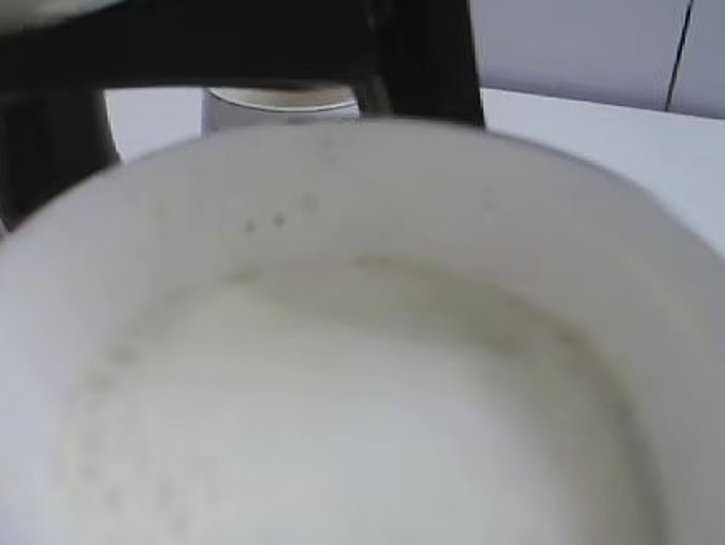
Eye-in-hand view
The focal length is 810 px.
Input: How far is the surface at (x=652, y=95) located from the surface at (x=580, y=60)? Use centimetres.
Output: roughly 5.7 cm
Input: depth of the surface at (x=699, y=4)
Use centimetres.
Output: That's 56.9 cm.
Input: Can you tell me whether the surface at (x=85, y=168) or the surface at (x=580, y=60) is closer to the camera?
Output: Looks like the surface at (x=85, y=168).
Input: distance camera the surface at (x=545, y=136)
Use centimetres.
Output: It's roughly 54.5 cm from the lens.
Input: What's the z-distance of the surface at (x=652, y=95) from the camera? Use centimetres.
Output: Its depth is about 59.6 cm.
